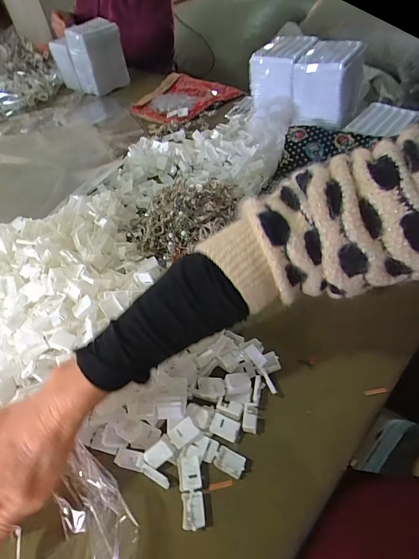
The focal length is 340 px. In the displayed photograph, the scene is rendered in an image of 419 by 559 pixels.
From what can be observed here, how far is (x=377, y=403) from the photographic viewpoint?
34.3 cm

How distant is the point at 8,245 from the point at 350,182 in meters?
0.417

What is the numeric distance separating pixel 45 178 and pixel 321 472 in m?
0.712

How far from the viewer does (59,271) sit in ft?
1.320

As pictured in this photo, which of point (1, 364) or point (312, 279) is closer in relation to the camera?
point (312, 279)

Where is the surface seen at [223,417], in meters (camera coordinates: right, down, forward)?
(0.014, 0.137, 0.332)

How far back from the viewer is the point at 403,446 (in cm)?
56.2

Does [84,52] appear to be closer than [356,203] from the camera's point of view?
No

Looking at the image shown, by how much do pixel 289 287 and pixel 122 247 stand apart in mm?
273

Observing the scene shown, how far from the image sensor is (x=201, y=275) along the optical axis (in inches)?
10.32

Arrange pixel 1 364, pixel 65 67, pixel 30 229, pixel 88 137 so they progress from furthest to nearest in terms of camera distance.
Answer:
pixel 65 67 > pixel 88 137 > pixel 30 229 > pixel 1 364

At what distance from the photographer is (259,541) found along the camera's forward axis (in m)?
0.277

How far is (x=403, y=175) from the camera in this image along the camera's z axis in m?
0.219

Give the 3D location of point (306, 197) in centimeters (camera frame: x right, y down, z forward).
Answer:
(7.1, -6.1, 24.7)

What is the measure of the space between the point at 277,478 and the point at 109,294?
0.827 ft

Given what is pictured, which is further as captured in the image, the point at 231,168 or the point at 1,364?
the point at 231,168

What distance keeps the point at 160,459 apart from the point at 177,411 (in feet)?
0.147

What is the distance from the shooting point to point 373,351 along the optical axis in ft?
1.265

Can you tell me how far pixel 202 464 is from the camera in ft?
1.027

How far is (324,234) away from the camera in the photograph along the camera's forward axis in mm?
235

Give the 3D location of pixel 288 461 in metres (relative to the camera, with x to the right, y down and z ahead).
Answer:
(0.074, 0.171, 0.315)

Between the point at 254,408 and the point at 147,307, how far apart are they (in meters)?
0.159

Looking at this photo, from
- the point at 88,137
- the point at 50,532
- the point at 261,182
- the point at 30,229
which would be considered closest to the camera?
the point at 50,532
